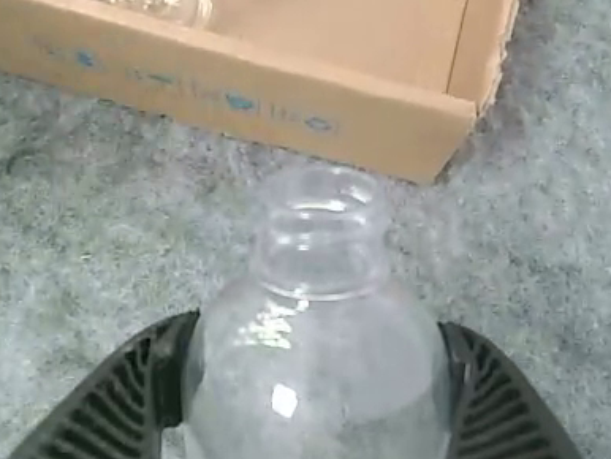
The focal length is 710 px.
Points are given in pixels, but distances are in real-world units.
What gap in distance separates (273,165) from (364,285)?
0.101 meters

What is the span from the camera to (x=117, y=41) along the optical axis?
0.185 m

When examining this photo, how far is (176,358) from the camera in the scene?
0.122 m

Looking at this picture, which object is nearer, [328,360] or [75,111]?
[328,360]

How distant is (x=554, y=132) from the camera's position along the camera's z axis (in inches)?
8.92

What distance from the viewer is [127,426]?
0.102 metres

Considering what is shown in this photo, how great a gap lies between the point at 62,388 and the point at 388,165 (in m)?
0.113

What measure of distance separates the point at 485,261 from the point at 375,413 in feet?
0.355

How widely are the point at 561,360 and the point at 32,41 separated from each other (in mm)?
175

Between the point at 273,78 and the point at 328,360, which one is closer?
the point at 328,360

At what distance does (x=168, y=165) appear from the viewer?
0.221 m

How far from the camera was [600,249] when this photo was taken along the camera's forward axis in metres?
0.216

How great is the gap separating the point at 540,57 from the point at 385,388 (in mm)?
155

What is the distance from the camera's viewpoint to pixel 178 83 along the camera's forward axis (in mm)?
198

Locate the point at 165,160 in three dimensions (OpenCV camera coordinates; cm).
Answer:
(-4.3, -2.1, 22.2)

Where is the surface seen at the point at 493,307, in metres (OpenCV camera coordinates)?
(0.056, 0.023, 0.211)

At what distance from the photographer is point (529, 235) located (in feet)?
0.712

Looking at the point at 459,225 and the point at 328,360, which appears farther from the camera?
the point at 459,225

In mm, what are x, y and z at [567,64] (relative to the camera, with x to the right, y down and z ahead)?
(86, -54, 233)

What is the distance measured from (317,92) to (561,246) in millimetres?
92

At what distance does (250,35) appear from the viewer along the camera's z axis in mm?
235
